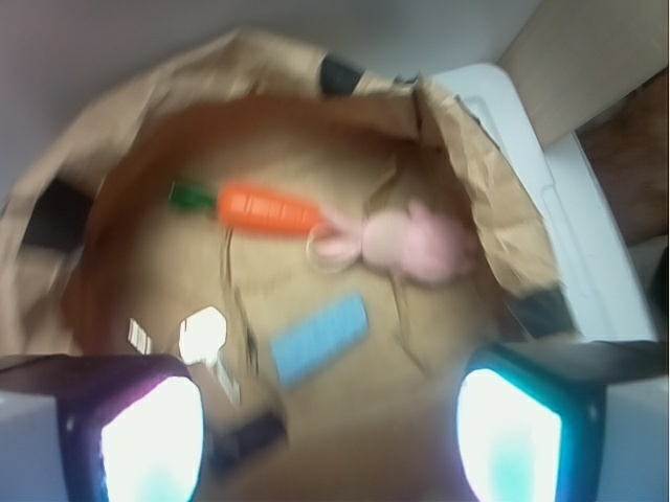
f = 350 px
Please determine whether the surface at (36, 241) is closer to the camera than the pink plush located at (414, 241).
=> Yes.
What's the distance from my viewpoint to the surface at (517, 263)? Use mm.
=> Depth: 138 mm.
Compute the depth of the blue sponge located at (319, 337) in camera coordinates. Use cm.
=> It's roughly 22.2 cm from the lens.
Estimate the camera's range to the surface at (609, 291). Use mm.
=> Looks like 245 mm.
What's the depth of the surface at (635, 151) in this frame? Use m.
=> The surface at (635, 151) sits about 0.253 m away.
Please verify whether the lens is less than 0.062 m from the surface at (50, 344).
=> No.
